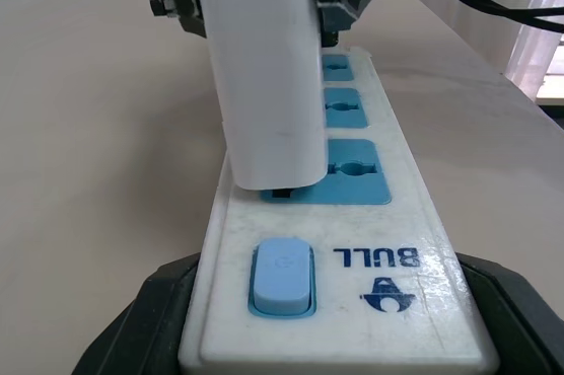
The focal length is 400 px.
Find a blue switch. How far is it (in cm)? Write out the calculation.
Position in the image: (281, 293)
Edge pixels: (252, 278), (312, 278)
Size in pixels = 312 - 252 = 60 px
Physical size ≈ 1.2 cm
Distance from the camera = focal length * physical size / size in pixels = 400 * 1.2 / 60 = 8.0 cm
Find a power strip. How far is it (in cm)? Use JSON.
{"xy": [392, 344], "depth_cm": 7.1}
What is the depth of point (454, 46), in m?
0.29
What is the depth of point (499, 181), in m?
0.17
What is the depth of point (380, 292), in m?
0.08
